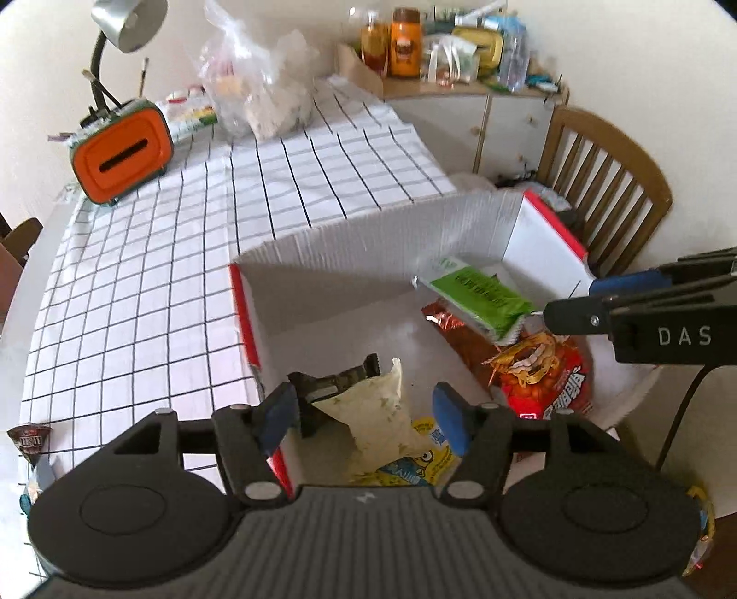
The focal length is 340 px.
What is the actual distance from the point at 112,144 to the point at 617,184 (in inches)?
44.65

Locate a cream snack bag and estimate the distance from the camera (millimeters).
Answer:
(373, 410), 225 millimeters

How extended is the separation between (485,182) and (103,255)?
2.977ft

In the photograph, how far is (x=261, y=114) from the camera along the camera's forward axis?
20.47 inches

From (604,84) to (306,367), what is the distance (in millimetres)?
989

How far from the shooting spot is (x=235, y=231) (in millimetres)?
426

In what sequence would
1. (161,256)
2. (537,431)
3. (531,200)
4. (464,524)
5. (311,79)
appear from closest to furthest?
(464,524) → (537,431) → (531,200) → (161,256) → (311,79)

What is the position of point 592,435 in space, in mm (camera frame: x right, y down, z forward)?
(61, 34, 73)

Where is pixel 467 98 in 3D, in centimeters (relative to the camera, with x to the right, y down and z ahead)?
(24.7, -50.6, 69.9)

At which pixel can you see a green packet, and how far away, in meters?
[479,295], 0.280 meters

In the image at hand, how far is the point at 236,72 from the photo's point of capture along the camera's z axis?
43.5 centimetres

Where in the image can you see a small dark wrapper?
(30, 438)

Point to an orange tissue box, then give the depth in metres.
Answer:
(122, 155), 0.443 metres

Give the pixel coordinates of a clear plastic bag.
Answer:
(267, 97)

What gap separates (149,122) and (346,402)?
1.866ft

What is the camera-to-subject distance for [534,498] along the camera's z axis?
5.3 centimetres

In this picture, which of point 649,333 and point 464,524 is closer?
point 464,524

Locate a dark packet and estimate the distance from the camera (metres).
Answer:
[336, 383], 0.267 metres

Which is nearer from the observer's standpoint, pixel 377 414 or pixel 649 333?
pixel 649 333

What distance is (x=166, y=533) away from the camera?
0.042m

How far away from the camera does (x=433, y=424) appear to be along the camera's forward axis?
0.883 feet

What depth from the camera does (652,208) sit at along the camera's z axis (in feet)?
1.851

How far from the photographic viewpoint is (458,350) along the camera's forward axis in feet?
0.936
